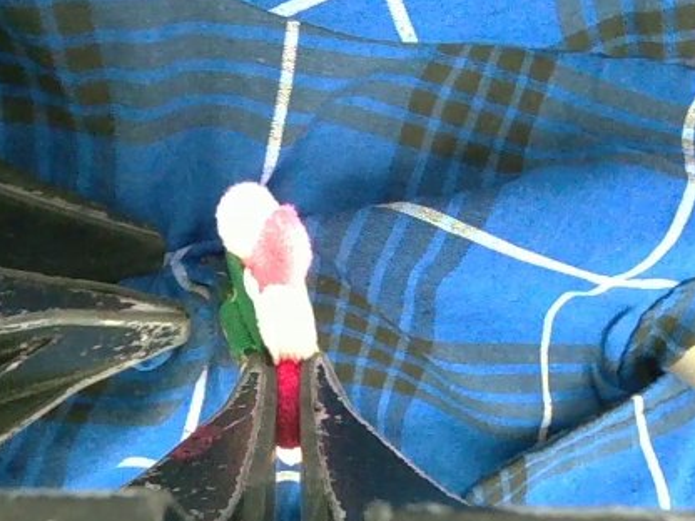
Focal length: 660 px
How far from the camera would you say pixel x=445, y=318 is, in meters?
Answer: It's 0.199 m away.
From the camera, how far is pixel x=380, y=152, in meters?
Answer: Roughly 0.183 m.
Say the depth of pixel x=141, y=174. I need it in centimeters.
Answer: About 15.8 cm from the camera.
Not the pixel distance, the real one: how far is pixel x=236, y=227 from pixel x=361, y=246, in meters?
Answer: roughly 0.048 m
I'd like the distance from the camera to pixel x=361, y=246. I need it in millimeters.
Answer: Approximately 180 mm.
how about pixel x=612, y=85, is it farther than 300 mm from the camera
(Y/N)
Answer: N
